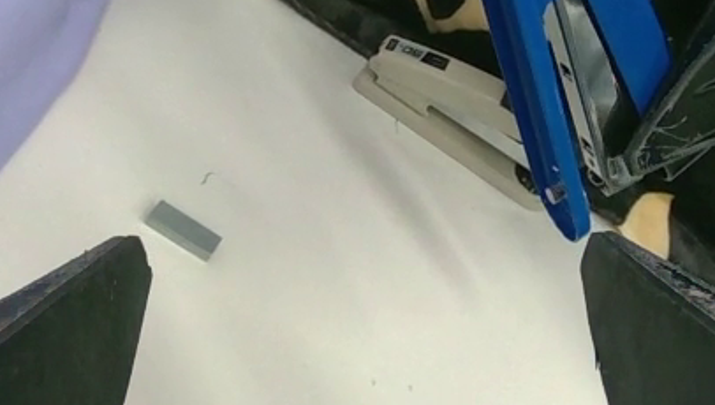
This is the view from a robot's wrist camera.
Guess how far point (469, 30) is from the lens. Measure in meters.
roughly 0.481 meters
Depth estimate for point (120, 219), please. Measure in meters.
roughly 0.376 meters
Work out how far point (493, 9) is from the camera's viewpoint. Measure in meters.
roughly 0.256 meters
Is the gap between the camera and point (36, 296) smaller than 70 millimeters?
no
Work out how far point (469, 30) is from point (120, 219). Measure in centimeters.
roughly 24.5 centimeters
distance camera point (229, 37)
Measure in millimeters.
roughly 464 millimeters
